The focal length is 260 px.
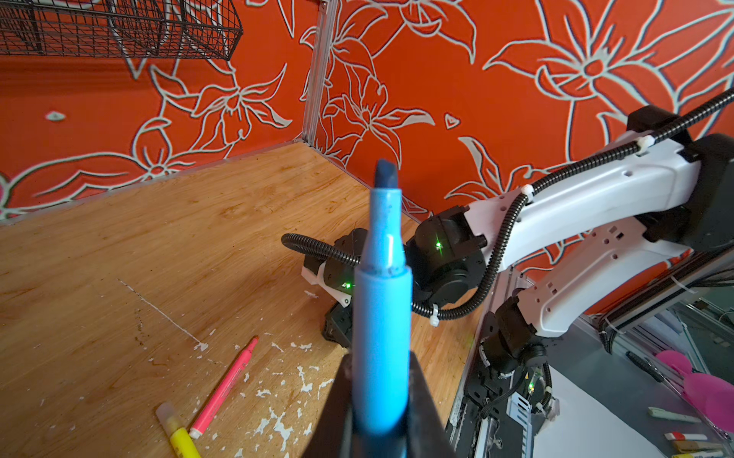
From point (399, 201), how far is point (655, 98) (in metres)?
0.682

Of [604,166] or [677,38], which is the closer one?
[604,166]

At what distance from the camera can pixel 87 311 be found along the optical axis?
1.172 ft

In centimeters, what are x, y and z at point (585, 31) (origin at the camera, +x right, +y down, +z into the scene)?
(39.8, -33.2, 48.1)

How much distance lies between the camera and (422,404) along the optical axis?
6.7 cm

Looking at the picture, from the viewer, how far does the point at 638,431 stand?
1.591 ft

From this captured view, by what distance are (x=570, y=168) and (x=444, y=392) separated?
1.209 feet

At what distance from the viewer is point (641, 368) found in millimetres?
604

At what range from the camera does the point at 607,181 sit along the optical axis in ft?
0.757

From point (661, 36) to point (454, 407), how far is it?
68.2 cm

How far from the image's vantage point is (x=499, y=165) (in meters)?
0.651

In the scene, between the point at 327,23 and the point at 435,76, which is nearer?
the point at 435,76

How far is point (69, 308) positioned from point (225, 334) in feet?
0.663

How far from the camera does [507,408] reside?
0.440 meters

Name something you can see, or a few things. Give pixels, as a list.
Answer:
- blue pen [381,309]

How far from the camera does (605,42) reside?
18.66 inches

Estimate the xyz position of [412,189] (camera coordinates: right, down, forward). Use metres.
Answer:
(0.124, -0.091, 0.808)

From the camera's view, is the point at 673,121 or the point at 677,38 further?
the point at 677,38
